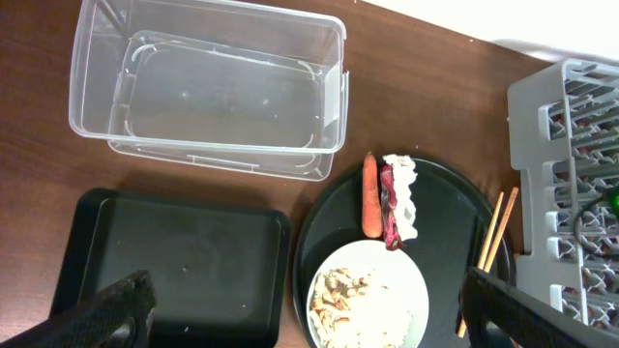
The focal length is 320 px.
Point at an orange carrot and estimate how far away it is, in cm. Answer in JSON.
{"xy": [372, 216], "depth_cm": 46.7}
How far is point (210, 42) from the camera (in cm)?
48.2
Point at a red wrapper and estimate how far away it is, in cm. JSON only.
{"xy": [388, 192], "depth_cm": 48.4}
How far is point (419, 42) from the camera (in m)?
0.57
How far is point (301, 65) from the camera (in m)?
0.51
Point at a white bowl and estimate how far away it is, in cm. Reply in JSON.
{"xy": [364, 254], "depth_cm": 46.8}
